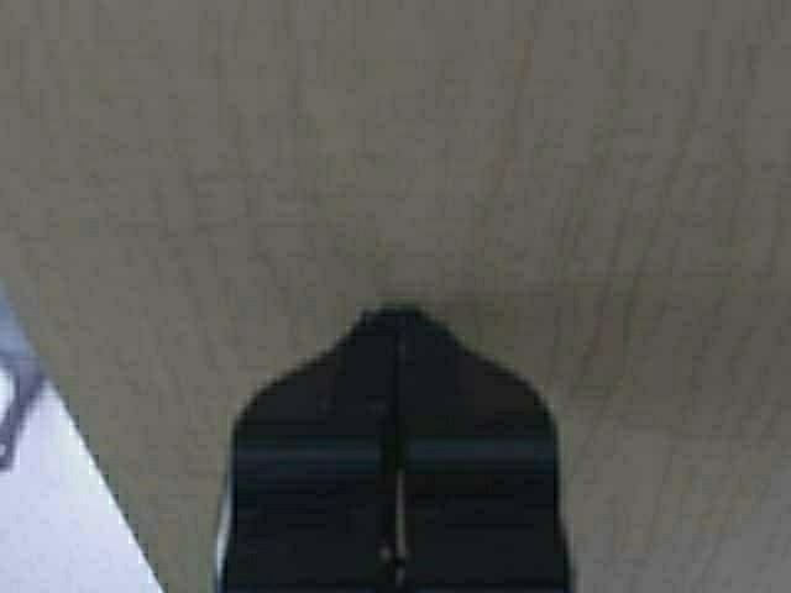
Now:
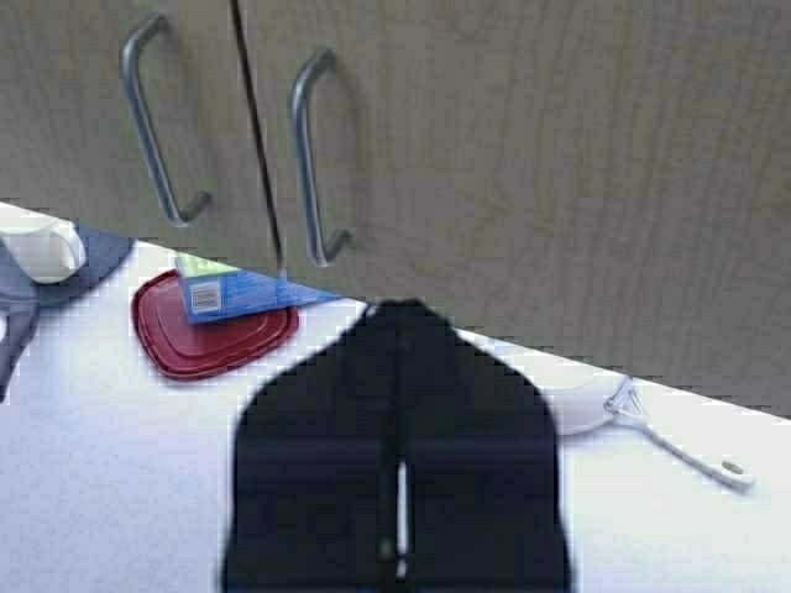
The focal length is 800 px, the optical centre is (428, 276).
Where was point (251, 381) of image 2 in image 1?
hidden
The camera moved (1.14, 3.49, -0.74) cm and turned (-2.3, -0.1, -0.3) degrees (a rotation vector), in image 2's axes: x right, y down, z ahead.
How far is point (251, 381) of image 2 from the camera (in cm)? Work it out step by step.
Same point in image 1: hidden, so can't triangulate
Depth by eye ~ 68.8 cm
